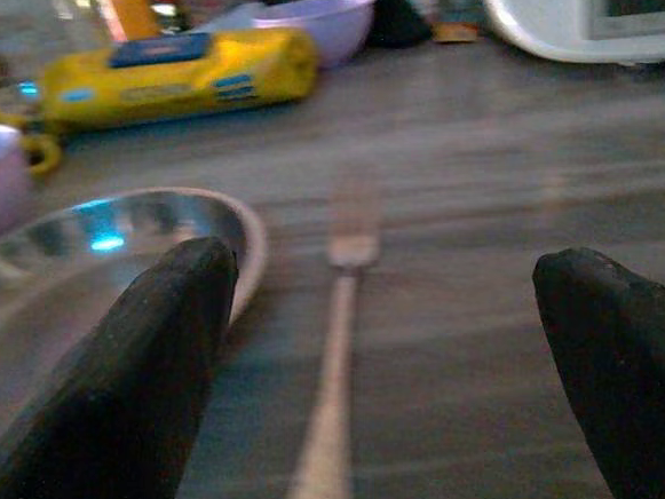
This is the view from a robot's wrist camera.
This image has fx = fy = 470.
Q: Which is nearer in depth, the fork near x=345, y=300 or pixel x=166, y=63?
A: The fork near x=345, y=300 is in front.
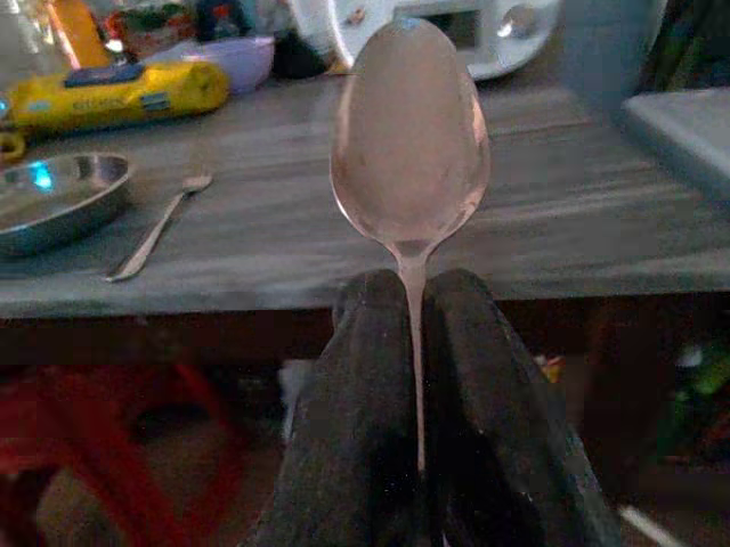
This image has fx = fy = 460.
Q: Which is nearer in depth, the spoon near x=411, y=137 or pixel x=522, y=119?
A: The spoon near x=411, y=137 is in front.
